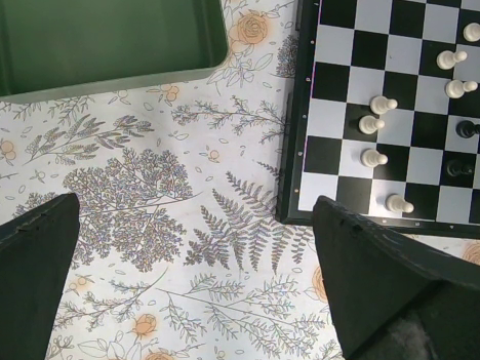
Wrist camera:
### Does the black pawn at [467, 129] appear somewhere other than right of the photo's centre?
No.

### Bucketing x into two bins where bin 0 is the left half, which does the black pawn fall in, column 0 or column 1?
Column 1.

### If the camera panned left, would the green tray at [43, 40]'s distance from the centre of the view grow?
No.

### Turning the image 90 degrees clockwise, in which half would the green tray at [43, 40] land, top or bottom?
Top.

